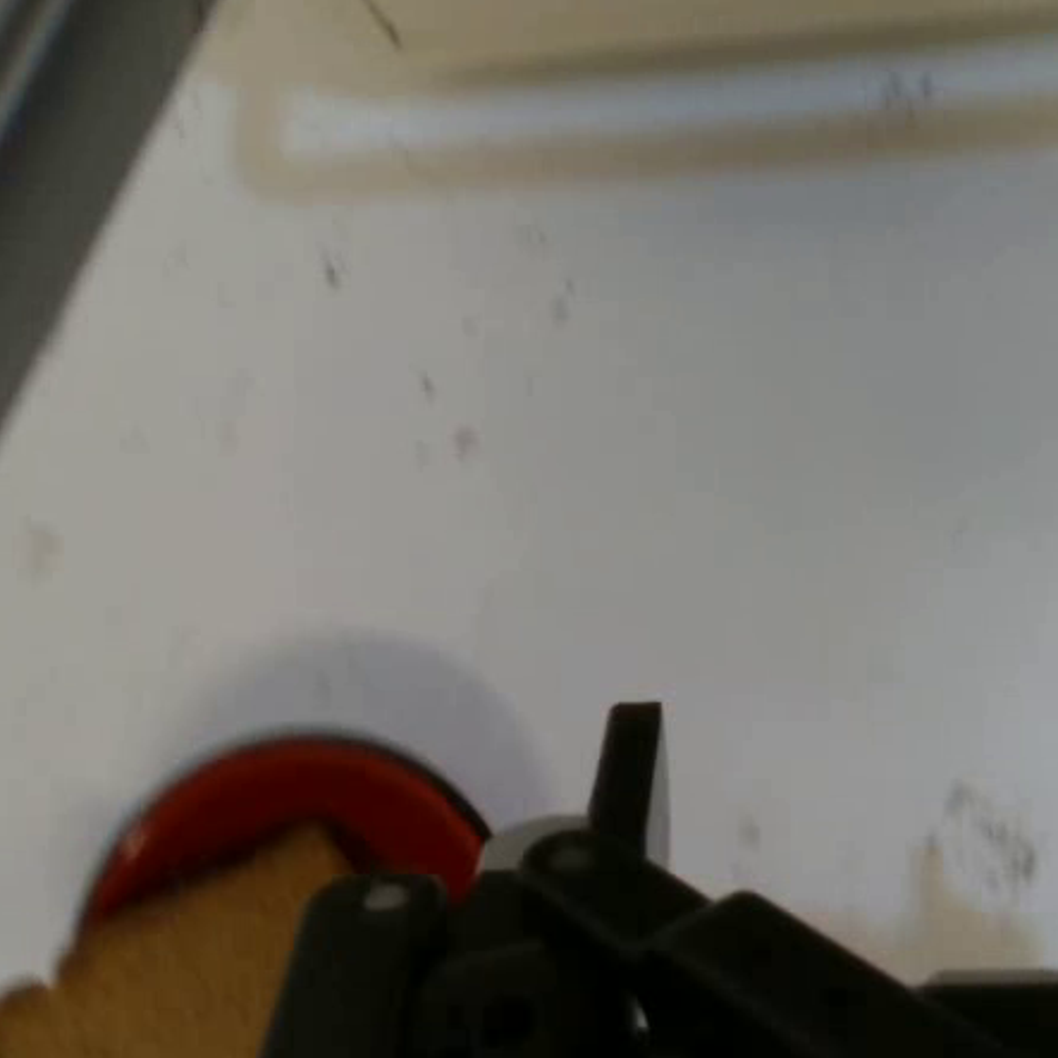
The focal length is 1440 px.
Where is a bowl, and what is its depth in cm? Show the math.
Location: (287, 789)
Endpoints: (118, 839), (467, 800)
Size in the image = sqrt((467 - 118)^2 + (839 - 800)^2) = 351 px
Physical size: about 11.8 cm
Distance = focal length * physical size / size in the image = 1440 * 11.8 / 351 = 48.4 cm
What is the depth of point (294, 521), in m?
0.55
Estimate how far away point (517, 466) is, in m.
0.53
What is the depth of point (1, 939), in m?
0.53
